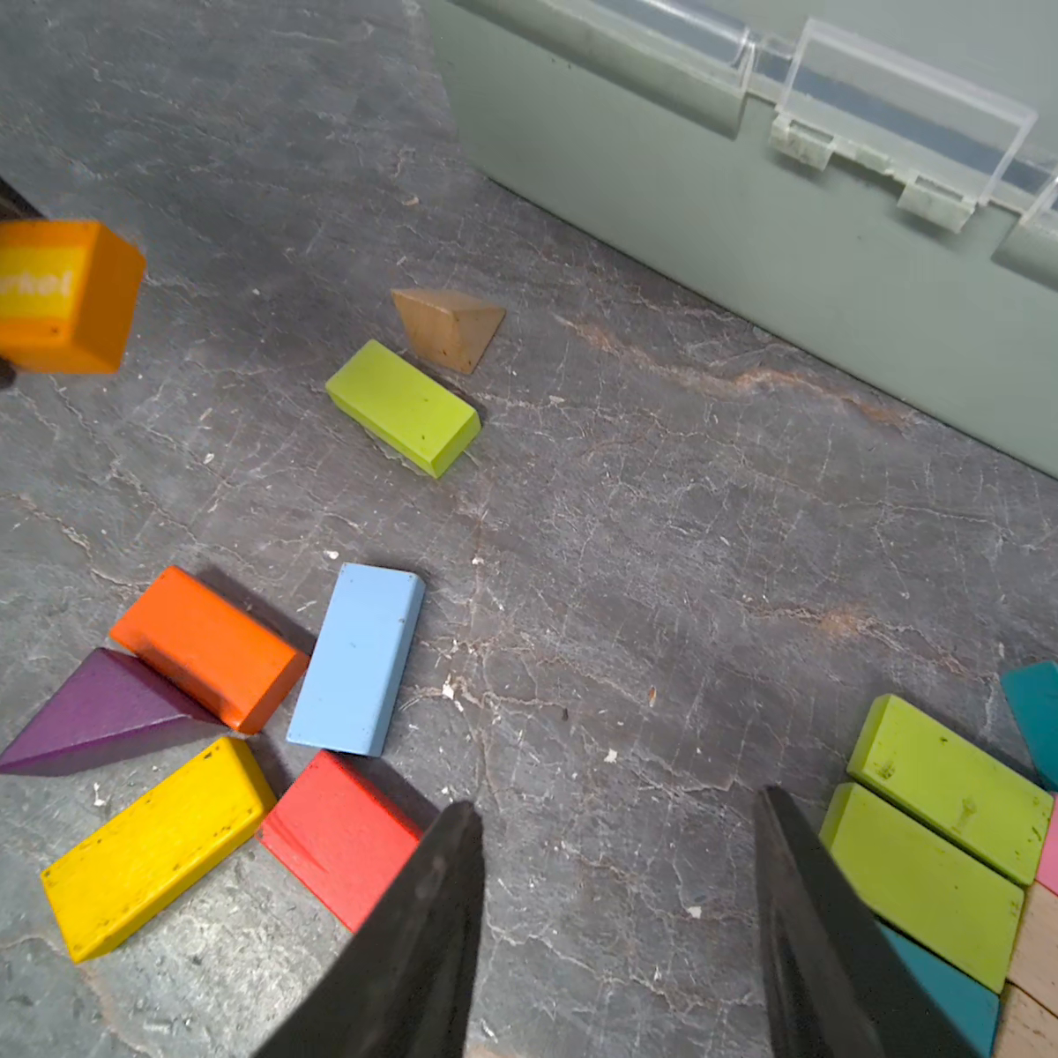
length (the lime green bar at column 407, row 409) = 63 mm
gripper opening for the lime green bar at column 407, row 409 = 31 mm
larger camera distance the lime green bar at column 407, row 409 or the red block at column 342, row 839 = the lime green bar
